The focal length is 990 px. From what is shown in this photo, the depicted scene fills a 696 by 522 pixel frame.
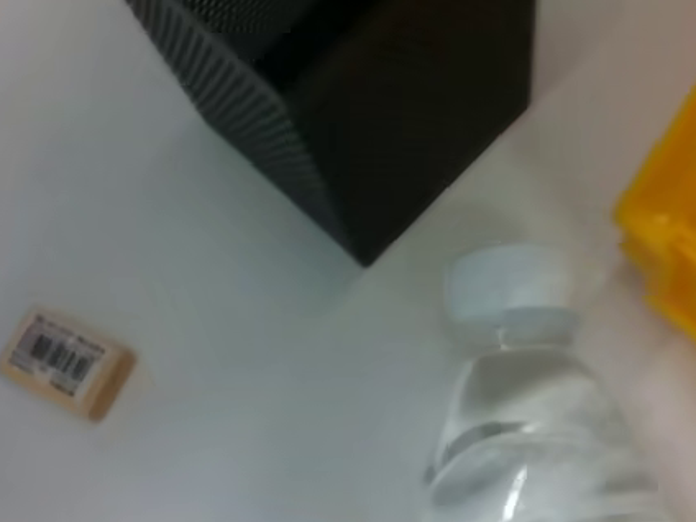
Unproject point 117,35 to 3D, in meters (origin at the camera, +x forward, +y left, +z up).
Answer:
(0.322, 0.074, 0.073)

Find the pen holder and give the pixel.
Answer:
(345, 40)

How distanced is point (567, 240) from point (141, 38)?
149 millimetres

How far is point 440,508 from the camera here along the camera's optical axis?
0.23 meters

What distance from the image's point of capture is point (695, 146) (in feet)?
0.68

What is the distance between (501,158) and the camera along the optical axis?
0.955ft

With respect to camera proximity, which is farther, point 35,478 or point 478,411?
point 35,478

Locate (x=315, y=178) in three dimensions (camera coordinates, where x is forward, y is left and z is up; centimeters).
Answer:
(22.5, 0.7, 1.9)

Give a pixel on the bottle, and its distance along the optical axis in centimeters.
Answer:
(549, 514), 22.1 centimeters

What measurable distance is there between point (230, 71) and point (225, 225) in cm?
9.4

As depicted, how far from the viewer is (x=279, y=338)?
281 millimetres

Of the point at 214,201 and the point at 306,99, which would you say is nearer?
the point at 306,99

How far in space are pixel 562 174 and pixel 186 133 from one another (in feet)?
0.37

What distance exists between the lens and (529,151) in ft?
0.95

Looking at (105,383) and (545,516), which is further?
(105,383)

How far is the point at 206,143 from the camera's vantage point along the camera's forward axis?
0.30 meters

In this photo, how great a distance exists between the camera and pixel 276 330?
0.28 m

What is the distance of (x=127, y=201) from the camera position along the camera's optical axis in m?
0.30

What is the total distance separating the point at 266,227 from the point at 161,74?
0.06 metres
